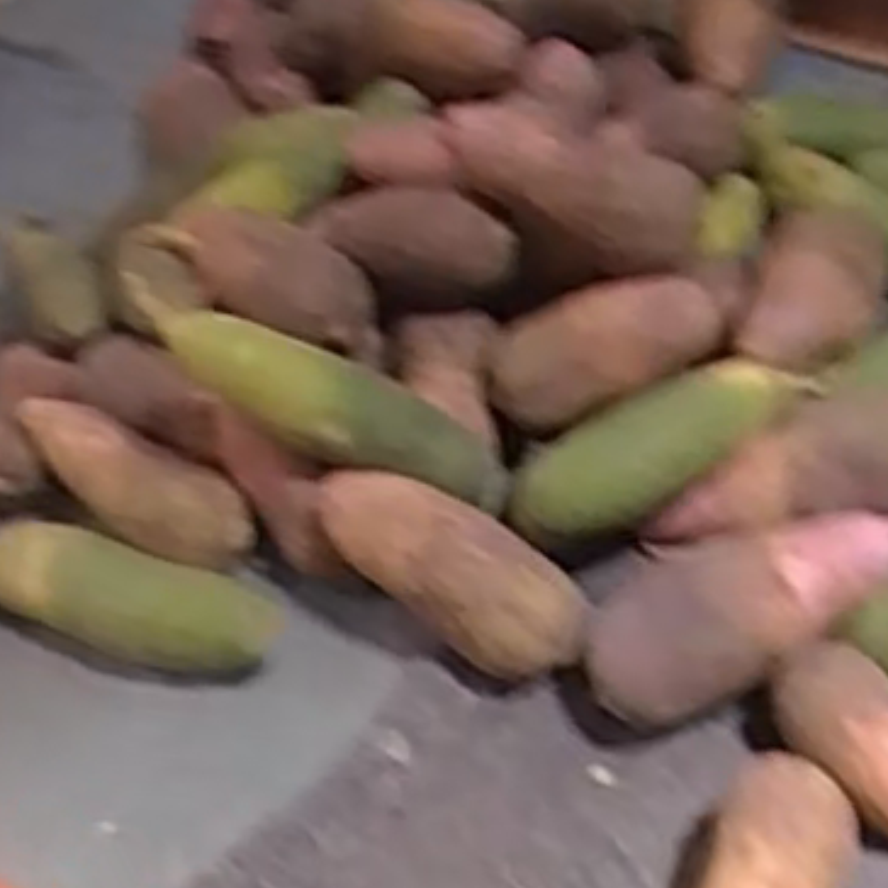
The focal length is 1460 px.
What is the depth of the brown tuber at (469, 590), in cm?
80.8
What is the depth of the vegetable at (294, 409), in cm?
82.5
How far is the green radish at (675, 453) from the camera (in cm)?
85.1
